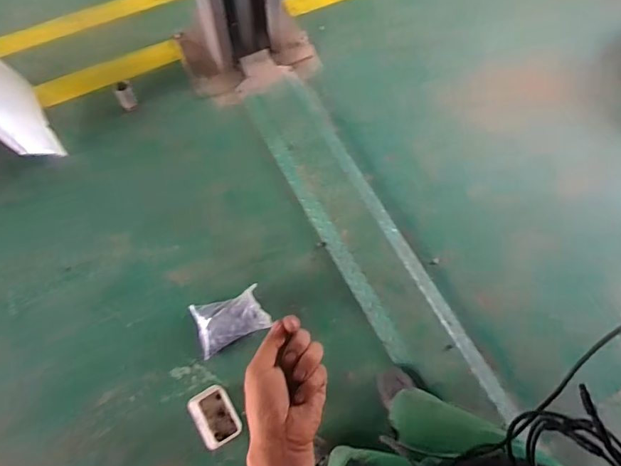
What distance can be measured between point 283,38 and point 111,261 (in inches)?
42.19

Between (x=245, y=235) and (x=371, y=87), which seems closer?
(x=245, y=235)

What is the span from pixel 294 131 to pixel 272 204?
29.7 cm

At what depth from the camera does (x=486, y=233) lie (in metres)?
1.56

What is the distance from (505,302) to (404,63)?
3.560 feet

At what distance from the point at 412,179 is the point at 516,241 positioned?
435mm

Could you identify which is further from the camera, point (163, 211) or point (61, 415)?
point (163, 211)

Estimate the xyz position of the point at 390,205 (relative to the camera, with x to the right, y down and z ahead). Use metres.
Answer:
(0.294, -0.100, 1.613)

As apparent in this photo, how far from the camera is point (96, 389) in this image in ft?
4.44

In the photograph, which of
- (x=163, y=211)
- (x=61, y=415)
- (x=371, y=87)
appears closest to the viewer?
(x=61, y=415)

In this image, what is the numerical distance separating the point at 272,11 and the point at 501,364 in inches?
57.60

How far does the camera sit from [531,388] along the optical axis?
1.35m

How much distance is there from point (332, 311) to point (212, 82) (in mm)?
1037

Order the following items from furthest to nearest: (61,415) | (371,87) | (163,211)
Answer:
1. (371,87)
2. (163,211)
3. (61,415)

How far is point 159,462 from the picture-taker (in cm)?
137.0

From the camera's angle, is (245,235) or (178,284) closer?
(178,284)

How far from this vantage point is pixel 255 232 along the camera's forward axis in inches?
66.07

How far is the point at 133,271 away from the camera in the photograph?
4.871 ft

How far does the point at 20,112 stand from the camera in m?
1.49

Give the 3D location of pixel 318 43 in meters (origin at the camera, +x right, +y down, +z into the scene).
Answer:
(0.034, -0.808, 1.857)

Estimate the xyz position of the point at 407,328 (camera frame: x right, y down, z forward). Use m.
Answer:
(0.323, 0.316, 1.452)

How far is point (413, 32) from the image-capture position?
1.90 m

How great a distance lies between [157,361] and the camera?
140.4cm
